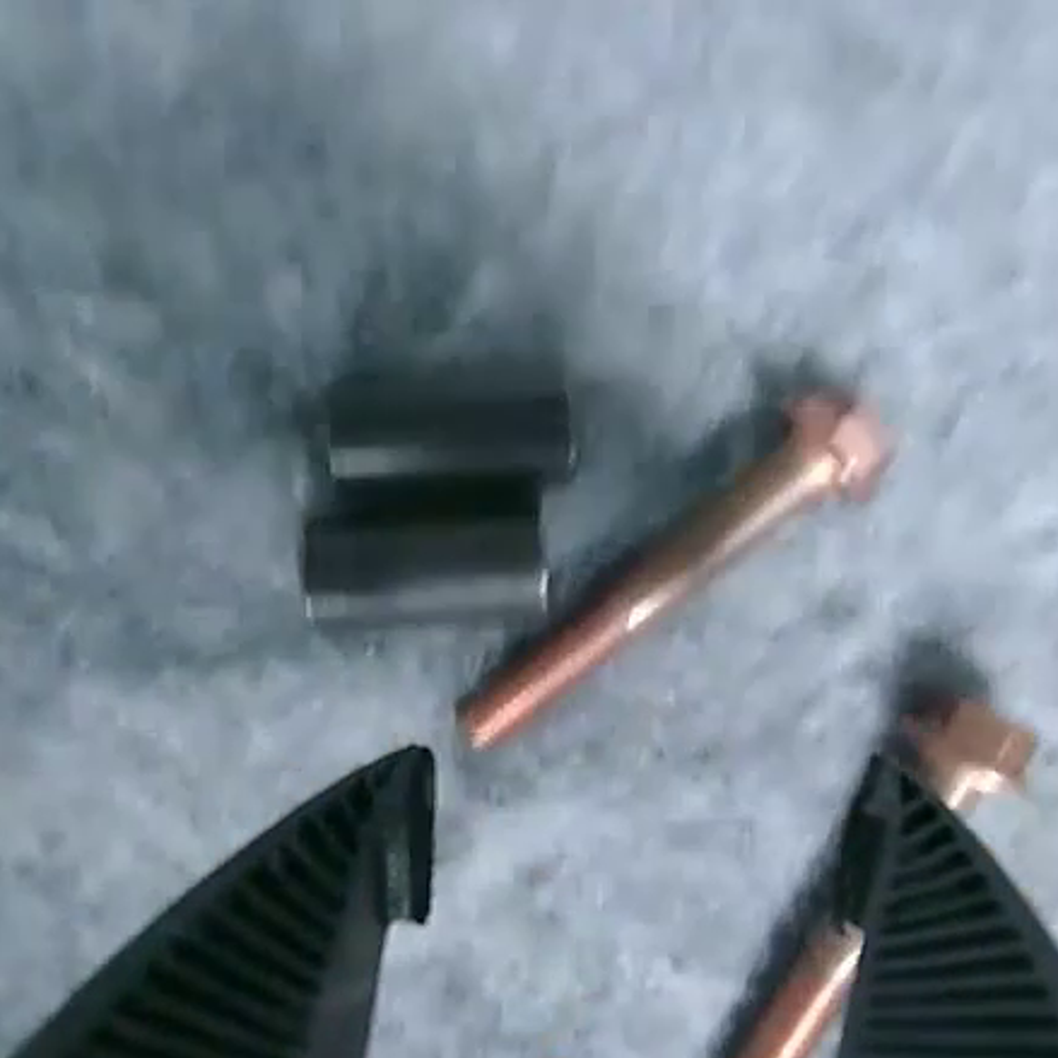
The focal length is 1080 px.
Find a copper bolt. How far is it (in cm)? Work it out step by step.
Pixel: (835, 451)
Edges: (520, 729), (868, 414)
Apparent size = sqrt((868 - 520)^2 + (729 - 414)^2) = 469 px
Actual size: about 6.9 cm
Distance from the camera = focal length * actual size / apparent size = 1080 * 6.9 / 469 = 15.9 cm
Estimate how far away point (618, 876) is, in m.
0.17
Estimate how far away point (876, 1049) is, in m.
0.09
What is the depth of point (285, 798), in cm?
16.7
